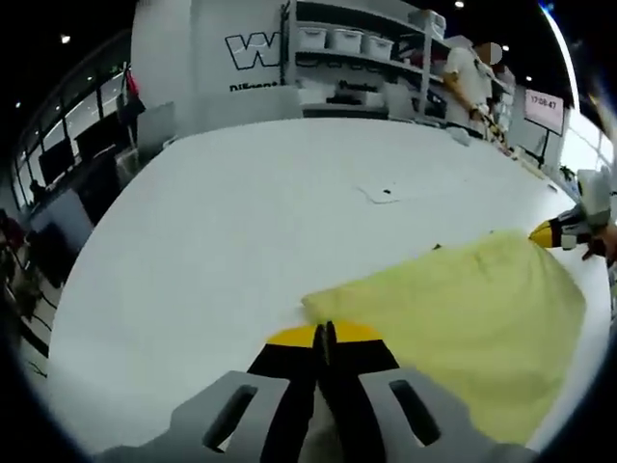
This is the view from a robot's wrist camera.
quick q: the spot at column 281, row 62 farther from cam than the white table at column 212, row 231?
Yes

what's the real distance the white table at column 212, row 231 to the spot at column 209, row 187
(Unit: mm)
112 millimetres

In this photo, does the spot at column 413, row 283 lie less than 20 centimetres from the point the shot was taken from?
Yes

